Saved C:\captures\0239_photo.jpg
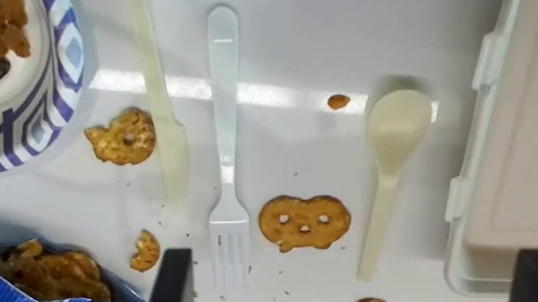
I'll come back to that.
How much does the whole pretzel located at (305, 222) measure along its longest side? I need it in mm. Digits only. 62
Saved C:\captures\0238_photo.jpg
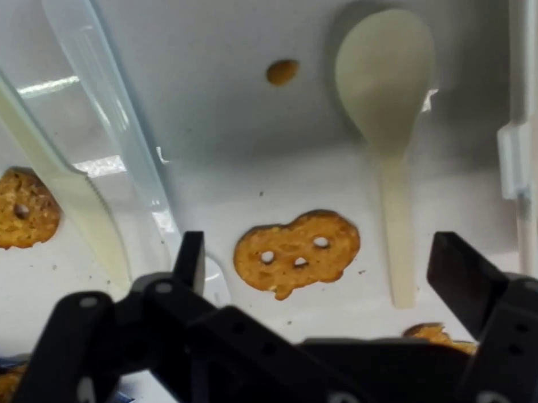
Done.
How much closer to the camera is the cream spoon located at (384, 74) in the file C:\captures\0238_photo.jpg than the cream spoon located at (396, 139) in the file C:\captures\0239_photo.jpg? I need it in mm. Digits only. 198
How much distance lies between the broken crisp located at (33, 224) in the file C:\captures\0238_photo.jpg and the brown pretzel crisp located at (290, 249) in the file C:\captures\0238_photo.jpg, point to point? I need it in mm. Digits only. 119
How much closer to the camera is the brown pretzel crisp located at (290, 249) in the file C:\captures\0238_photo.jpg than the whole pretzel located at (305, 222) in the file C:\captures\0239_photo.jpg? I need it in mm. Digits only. 195
